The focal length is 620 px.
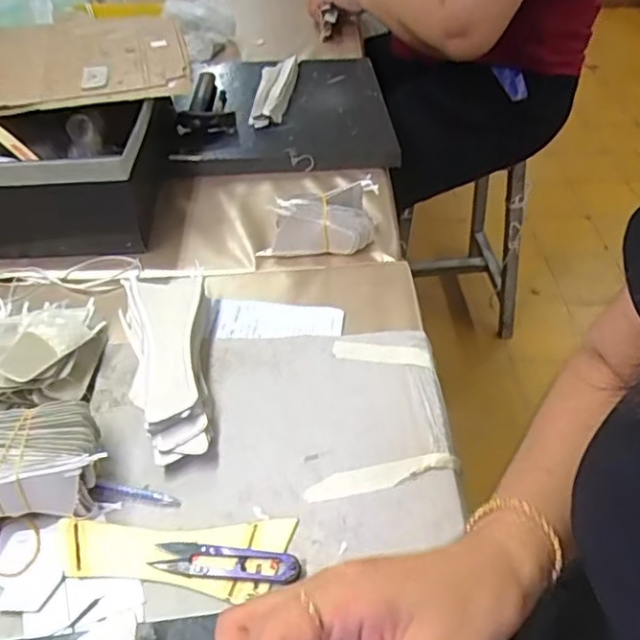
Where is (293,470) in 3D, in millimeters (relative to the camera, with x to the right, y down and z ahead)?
(-20, 113, 463)

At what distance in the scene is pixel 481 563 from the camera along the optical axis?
257mm

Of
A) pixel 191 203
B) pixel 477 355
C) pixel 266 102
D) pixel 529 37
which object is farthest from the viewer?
pixel 477 355

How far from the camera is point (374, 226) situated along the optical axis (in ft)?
2.168

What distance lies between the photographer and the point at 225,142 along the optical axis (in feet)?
2.590

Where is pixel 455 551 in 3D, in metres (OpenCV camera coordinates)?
(0.057, 0.098, 0.260)

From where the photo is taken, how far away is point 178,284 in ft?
2.052

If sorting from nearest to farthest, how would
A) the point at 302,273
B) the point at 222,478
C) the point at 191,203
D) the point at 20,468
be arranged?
the point at 20,468 < the point at 222,478 < the point at 302,273 < the point at 191,203

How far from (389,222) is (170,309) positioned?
27.5 cm

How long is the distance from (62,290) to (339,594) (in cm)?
48.4

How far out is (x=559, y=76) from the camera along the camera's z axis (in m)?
1.124

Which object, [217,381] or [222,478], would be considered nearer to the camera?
[222,478]

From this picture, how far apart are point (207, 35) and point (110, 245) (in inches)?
22.20

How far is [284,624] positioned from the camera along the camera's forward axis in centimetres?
22.1

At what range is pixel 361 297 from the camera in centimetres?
59.7

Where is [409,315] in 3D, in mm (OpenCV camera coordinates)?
(84, -4, 576)

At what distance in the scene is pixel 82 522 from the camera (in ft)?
1.427

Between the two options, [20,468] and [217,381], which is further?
[217,381]

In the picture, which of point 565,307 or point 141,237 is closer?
point 141,237

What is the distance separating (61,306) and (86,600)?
0.261 metres

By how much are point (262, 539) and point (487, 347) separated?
119.5cm

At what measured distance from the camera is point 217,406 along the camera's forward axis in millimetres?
505

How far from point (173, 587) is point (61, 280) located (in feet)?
1.206
